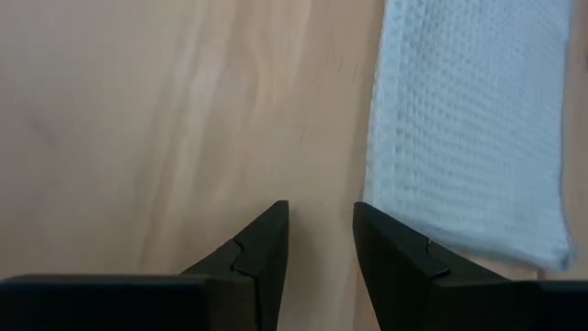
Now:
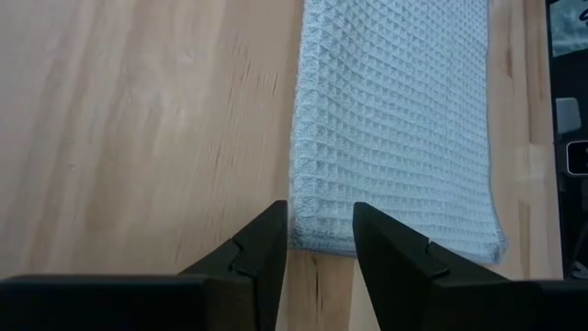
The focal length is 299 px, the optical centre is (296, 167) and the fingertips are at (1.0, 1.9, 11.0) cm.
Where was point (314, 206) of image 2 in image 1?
[392, 190]
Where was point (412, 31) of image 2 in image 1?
[488, 22]
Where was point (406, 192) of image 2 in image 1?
[474, 187]
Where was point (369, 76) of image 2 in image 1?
[444, 66]
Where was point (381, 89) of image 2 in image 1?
[455, 80]
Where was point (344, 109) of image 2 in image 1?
[419, 98]
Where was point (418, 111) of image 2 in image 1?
[490, 104]
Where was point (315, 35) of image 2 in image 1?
[398, 22]
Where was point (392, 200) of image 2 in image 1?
[460, 194]
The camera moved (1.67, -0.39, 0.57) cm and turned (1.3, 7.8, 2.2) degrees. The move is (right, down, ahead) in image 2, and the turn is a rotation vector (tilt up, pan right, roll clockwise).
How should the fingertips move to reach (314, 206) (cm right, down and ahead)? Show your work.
Same point in image 1: (392, 190)
Lens distortion: small
Corrected for the turn = (392, 190) rotated by (-1.3, -7.8, -2.2) degrees = (350, 193)
Shift in x = 350 - 314 = 36 px
Pixels from centre = 350 - 296 = 54 px
Depth = (focal length · move right - pixels from centre · move ahead) / shift = (299 · 1.67 - 54 · 0.57) / 36 = (499.33 - 30.78) / 36 = 468.55 / 36 = 13.0 cm
Right of the camera = (x - centre x) · depth / focal length = (314 - 296) · 13.0 / 299 = 0.8 cm
Down from the camera = (y - centre y) · depth / focal length = (206 - 167) · 13.0 / 299 = 1.7 cm
Offset = (right, down, depth) - fingertips = (0.8, 1.7, 13.0) - (1.0, 1.9, 11.0) = (-0.2, -0.2, 2.0) cm
Would the fingertips close on that exact spot? no
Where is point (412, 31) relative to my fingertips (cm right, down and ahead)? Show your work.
Same point in image 1: (488, 22)
Lens distortion: small, but there's too little parallax to triangulate reliably
Depth by eye ≈ 19.8 cm
Right of the camera = (x - centre x) · depth / focal length = (412 - 296) · 19.8 / 299 = 7.7 cm
Down from the camera = (y - centre y) · depth / focal length = (31 - 167) · 19.8 / 299 = -9.0 cm
Offset = (right, down, depth) - fingertips = (7.7, -9.0, 19.8) - (1.0, 1.9, 11.0) = (6.7, -10.9, 8.8) cm
Would the fingertips close on that exact spot? no
